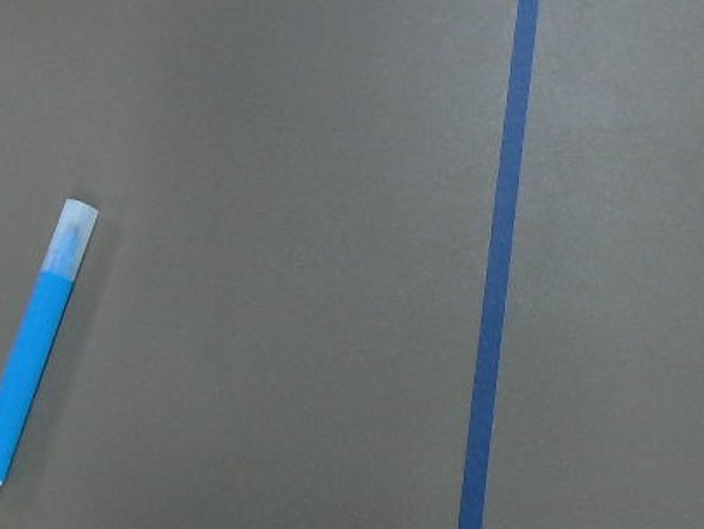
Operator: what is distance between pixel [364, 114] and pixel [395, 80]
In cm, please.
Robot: 2.3 cm
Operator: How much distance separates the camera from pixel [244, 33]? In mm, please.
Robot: 401 mm
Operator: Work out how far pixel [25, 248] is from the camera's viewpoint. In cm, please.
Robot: 37.6 cm
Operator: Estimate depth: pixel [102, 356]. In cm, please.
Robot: 36.1 cm
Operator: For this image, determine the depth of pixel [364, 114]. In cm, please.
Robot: 38.6 cm
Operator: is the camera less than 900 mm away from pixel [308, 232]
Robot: Yes
